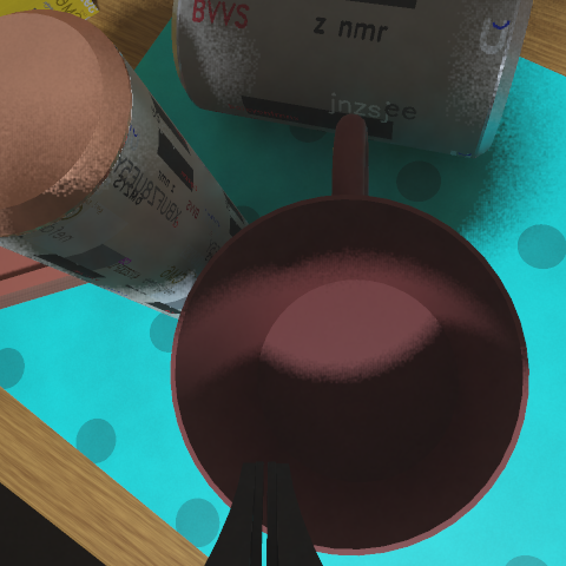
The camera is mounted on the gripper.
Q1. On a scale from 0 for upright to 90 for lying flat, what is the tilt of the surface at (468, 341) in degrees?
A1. 6

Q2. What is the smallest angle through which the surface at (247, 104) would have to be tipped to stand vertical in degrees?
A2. 5

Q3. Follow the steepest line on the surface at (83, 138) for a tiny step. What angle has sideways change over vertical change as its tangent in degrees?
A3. 89

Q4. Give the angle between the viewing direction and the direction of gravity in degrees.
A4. 16

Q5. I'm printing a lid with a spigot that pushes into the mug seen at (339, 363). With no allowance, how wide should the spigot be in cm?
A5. 9.0

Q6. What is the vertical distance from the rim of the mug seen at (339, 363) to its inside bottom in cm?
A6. 7.9

